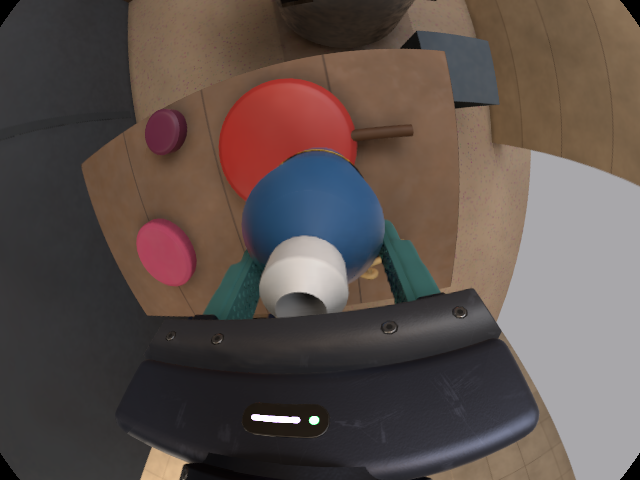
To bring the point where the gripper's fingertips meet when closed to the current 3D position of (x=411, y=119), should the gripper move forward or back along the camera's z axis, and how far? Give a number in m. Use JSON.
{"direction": "forward", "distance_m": 0.227}

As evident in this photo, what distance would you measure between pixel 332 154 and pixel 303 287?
4.52 inches

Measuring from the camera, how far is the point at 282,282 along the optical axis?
0.217ft

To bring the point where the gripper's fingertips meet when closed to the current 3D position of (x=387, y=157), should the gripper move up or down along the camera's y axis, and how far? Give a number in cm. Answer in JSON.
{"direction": "up", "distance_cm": 16.1}

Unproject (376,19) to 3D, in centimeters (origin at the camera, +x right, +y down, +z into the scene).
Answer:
(21.8, -85.2, 58.7)

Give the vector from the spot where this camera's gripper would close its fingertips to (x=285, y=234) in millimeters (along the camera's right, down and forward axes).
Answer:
(-14, -4, -65)

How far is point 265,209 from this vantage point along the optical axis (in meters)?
0.099

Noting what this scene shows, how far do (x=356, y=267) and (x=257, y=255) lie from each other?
47 mm

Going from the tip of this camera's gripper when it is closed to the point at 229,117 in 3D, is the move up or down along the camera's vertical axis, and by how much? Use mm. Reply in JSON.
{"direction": "up", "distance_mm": 220}

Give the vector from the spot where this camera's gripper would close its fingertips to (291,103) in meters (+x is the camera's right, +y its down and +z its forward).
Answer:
(-0.048, -0.230, 0.187)

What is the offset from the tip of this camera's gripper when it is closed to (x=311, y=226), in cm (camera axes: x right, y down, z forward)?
(-0.4, -0.7, -6.5)

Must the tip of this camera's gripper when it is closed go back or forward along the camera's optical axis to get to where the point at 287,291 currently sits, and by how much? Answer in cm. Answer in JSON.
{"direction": "back", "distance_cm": 8.8}

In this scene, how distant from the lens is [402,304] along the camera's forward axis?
2.45 inches

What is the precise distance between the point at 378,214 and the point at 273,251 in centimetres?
5.6

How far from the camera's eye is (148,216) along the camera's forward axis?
1.577ft

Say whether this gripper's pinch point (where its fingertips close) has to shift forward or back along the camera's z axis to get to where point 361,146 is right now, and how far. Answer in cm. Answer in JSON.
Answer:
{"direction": "forward", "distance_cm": 25.7}

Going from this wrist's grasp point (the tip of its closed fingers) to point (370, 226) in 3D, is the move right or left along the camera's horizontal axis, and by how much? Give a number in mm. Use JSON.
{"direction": "right", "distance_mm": 23}

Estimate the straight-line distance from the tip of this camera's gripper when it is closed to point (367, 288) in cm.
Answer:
43.1

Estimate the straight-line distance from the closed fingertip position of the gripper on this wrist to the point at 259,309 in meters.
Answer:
0.505

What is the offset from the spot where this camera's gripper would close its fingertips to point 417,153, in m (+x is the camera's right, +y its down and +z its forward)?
(0.192, -0.173, 0.256)
